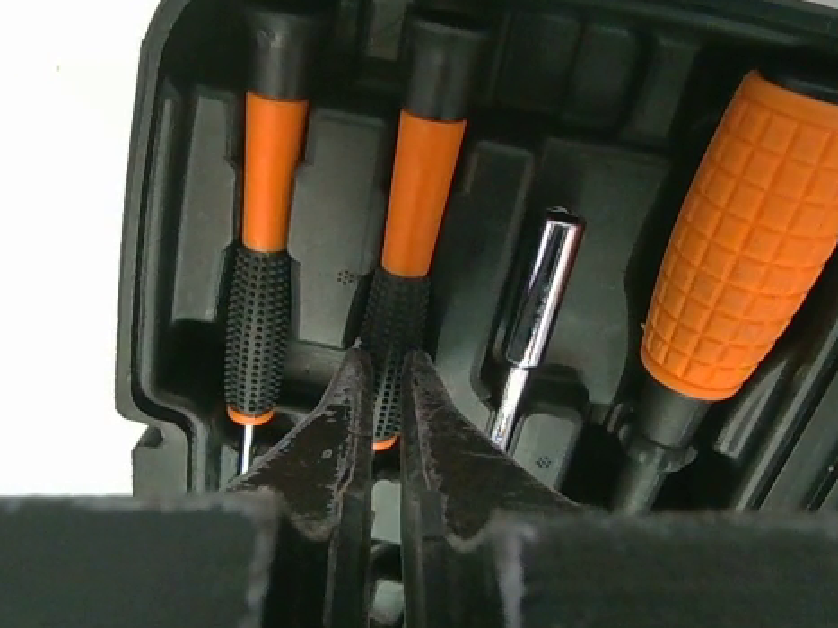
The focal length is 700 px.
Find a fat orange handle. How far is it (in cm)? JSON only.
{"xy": [759, 237], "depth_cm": 12.1}
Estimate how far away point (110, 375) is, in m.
0.19
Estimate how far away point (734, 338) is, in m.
0.13
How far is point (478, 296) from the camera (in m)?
0.14
